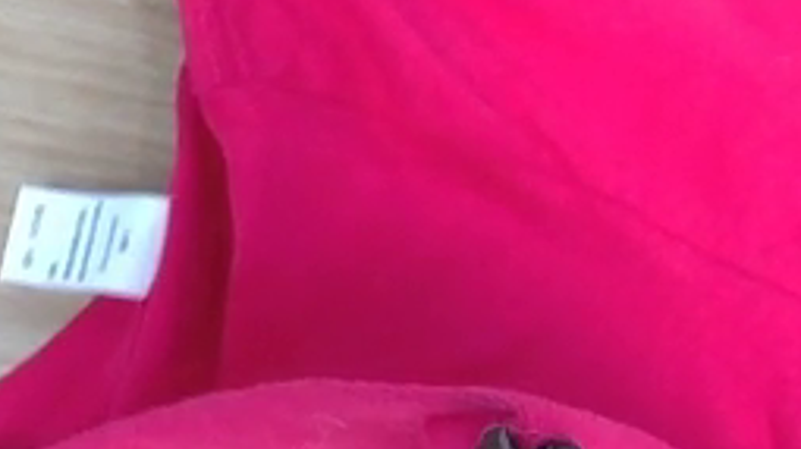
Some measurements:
Is the 1 cm opening of the gripper too small for the white label at pixel (76,243)? Reply YES or NO. -> YES
Should the white label at pixel (76,243) be slid right or left to be centred horizontally, assuming the camera doesn't move? -> right
